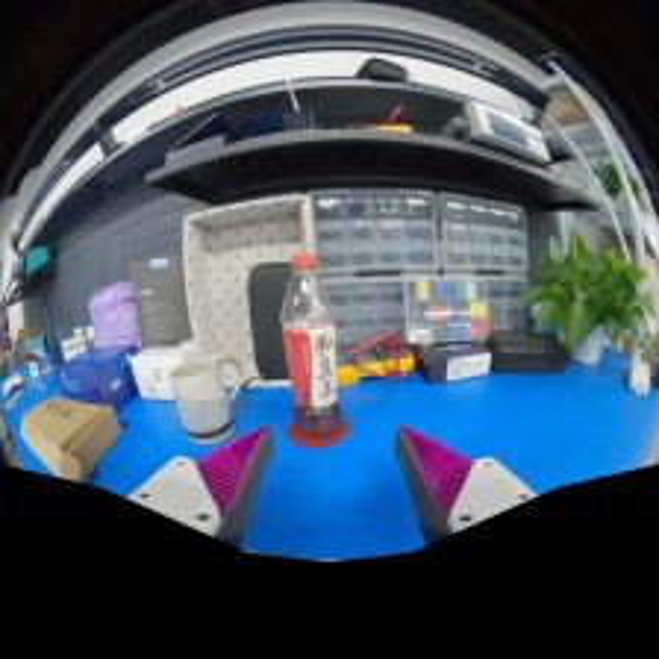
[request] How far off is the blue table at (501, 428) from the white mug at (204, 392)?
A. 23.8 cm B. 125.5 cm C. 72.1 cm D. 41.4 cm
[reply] D
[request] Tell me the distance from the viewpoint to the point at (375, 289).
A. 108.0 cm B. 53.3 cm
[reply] B
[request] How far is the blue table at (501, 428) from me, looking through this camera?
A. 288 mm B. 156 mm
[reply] A
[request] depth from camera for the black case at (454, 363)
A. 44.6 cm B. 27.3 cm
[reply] A
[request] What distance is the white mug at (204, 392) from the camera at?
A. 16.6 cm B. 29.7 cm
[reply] B
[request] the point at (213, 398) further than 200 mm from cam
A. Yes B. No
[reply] A
